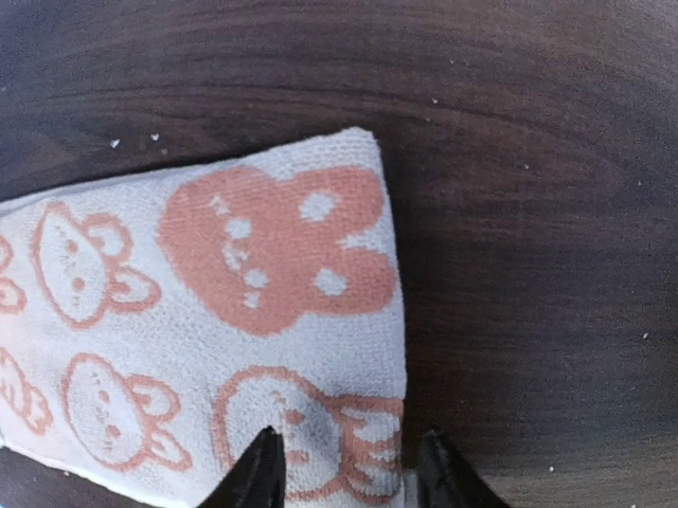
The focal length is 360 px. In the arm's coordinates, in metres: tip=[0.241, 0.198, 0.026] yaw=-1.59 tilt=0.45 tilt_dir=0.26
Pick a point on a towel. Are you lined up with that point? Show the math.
Towel: at (194, 307)
Going straight down, the gripper lands at: (351, 439)
Gap right in the image ≈ -0.048 m
Gap up in the image ≈ 0.039 m
Image right, in the arm's axes = (cos(yaw), sin(yaw)) = (cos(-1.59), sin(-1.59)) = (-0.019, -1.000)
Image up, in the arm's axes = (-sin(yaw), cos(yaw)) = (1.000, -0.019)
Move = gap right × image right + gap up × image up = -0.048 × (-0.019, -1.000) + 0.039 × (1.000, -0.019) = (0.040, 0.047) m
Goal = tip + move = (0.241, 0.198) + (0.040, 0.047) = (0.281, 0.245) m
Distance to move = √(0.040² + 0.047²) = 0.062 m
Lined up (within 0.02 m)? 0.062 ≥ 0.02, so no
